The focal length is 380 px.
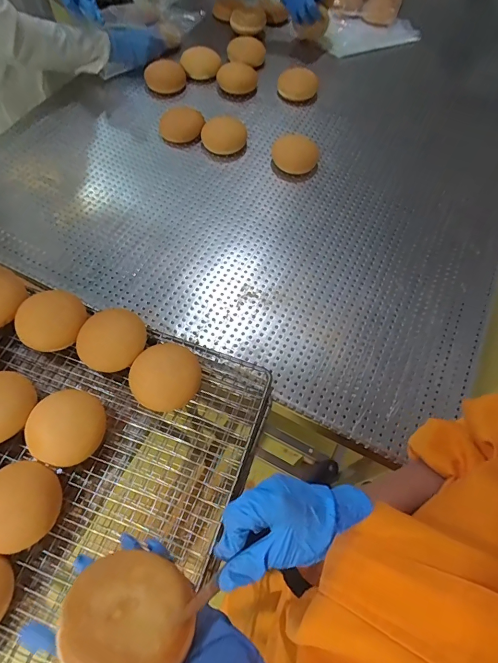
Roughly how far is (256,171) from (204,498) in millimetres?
677

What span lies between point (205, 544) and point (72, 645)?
231 millimetres

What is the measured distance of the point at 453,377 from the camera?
1.983ft

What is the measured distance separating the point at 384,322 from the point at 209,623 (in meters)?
0.50

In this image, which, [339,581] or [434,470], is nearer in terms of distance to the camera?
[339,581]

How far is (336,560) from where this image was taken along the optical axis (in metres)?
0.26

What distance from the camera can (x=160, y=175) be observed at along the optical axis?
837 mm

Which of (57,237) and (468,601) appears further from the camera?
(57,237)

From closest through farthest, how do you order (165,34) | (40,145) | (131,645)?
1. (131,645)
2. (40,145)
3. (165,34)

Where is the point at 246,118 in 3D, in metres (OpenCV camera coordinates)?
(-0.006, -0.516, 0.929)

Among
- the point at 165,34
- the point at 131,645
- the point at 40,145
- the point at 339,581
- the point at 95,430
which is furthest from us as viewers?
the point at 165,34

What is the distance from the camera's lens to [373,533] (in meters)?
0.24

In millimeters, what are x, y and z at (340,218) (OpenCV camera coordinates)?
(189, -235, 797)

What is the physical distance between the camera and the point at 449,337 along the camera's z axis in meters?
0.64

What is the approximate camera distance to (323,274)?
0.71 meters

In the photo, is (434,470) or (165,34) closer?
(434,470)

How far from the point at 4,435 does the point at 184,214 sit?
1.662 feet

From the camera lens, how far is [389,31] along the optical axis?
3.729 ft

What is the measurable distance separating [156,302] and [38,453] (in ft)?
0.95

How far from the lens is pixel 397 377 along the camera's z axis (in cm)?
60.4

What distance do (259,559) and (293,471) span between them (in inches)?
37.33

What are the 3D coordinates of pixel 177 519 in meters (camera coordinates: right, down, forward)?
(-0.092, 0.241, 0.490)

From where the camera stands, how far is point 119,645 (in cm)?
26.3
